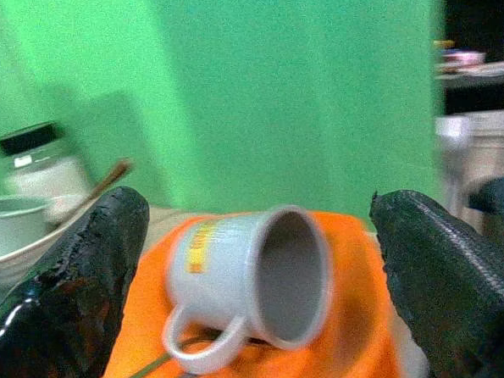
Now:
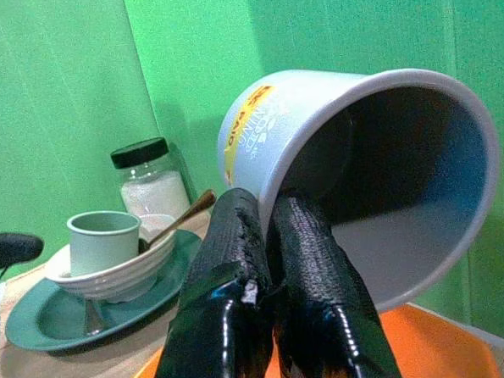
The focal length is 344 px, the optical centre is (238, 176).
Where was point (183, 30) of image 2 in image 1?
[69, 1]
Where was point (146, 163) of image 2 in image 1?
[39, 147]
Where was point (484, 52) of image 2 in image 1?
[340, 15]
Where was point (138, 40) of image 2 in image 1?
[5, 13]
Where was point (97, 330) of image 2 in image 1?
hidden
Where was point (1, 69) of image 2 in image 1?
out of view
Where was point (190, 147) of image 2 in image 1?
[86, 126]
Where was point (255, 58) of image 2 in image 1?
[156, 28]
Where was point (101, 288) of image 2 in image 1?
[22, 268]
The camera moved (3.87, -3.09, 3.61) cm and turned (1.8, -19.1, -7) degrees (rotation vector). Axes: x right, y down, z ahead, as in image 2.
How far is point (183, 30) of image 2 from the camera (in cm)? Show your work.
Same point in image 1: (69, 1)
Lens distortion: small
Without the rotation = (69, 1) rotated by (-1.8, 19.1, 7) degrees = (215, 18)
Disparity in x = 215 - 183 = 32 px
Pixels from centre = 215 - 238 = -23 px
Depth = (focal length · move right - pixels from centre · move ahead) / disparity = (344 · 3.87 - (-23) · 3.61) / 32 = (1331.28 - (-83.03)) / 32 = 1414.31 / 32 = 44.2 cm
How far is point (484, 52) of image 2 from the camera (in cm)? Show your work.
Same point in image 1: (340, 15)
Lens distortion: small
Without the rotation = (340, 15) rotated by (-1.8, 19.1, 7) degrees = (505, 23)
Disparity in y = 23 - 52 = -29 px
Pixels from centre = 23 - 176 = -153 px
Depth = (focal length · move down - pixels from centre · move ahead) / disparity = (344 · (-3.09) - (-153) · 3.61) / (-29) = (-1062.96 - (-552.33)) / (-29) = -510.63 / (-29) = 17.6 cm
